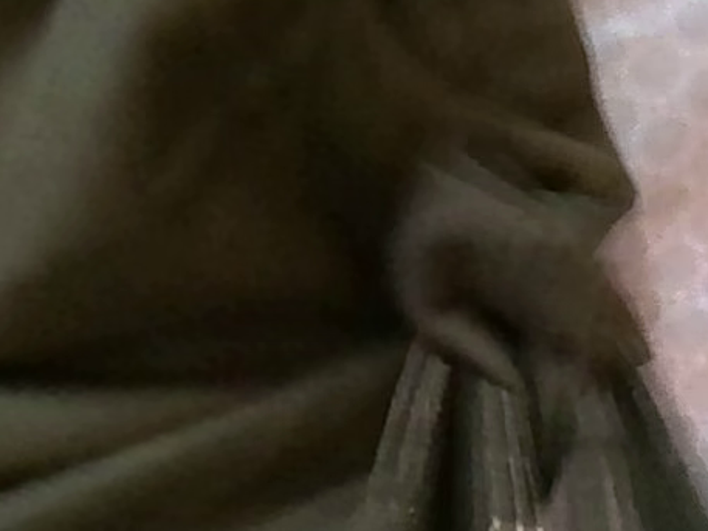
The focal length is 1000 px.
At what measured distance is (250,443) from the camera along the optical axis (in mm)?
129

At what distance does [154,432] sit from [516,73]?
0.066 meters

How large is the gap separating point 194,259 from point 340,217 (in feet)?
0.063

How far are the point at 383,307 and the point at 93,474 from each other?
4.3cm

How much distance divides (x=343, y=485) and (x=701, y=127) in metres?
0.069

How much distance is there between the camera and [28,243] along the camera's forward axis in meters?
0.125

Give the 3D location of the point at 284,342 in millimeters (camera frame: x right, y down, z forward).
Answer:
(-9, 10, 134)

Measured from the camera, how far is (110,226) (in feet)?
0.413

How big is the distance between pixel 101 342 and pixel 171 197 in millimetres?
21

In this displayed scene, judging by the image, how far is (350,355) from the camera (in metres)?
0.133

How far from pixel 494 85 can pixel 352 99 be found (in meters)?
0.019

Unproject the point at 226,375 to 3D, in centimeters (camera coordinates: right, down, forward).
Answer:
(-1.7, 1.5, 13.4)

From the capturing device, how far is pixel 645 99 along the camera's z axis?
0.136 m

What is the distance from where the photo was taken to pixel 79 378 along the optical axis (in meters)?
0.133

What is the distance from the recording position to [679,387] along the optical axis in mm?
135

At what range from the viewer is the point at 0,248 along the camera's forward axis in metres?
0.127

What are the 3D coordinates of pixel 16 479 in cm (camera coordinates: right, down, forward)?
(-4.3, 2.7, 12.9)

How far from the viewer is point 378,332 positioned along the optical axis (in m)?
0.134
